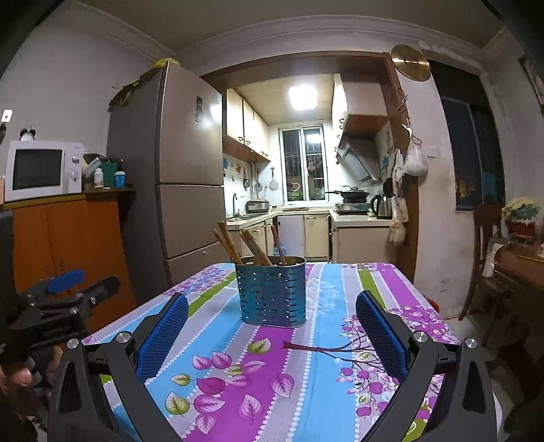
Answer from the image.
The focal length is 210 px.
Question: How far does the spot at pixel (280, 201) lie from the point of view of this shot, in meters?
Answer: The camera is 3.577 meters from the spot at pixel (280, 201).

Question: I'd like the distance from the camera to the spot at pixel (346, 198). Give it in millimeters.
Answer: About 2146 millimeters from the camera.

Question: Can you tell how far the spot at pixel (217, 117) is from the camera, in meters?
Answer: Looks like 1.206 meters.

